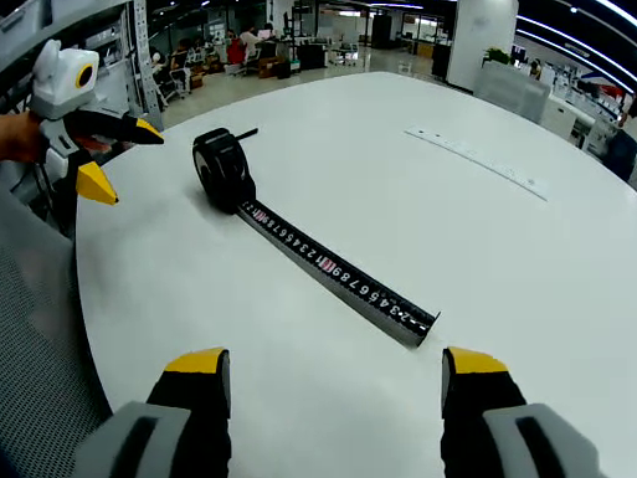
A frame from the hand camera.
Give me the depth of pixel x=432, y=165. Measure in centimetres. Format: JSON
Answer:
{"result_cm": 36.3}
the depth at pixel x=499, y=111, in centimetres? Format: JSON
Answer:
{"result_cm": 66.4}
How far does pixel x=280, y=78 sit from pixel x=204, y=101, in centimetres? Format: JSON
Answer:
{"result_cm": 139.0}
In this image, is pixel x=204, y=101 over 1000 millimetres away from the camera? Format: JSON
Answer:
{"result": true}
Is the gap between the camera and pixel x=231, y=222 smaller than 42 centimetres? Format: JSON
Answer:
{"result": true}
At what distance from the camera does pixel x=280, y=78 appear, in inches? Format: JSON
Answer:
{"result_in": 148.4}
